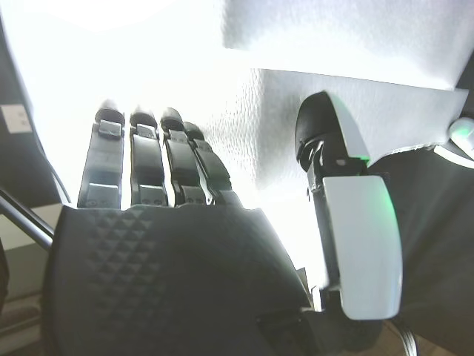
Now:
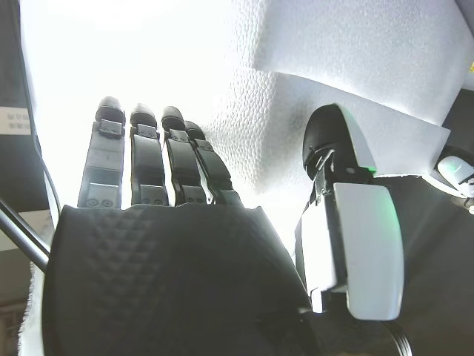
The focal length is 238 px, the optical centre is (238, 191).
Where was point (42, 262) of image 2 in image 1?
hidden
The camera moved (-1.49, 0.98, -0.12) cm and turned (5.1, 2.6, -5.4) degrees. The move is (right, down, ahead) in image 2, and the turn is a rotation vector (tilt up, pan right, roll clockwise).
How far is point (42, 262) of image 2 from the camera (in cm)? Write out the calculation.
Match in image 1: hidden, so can't triangulate
Depth ≈ 33.1 cm
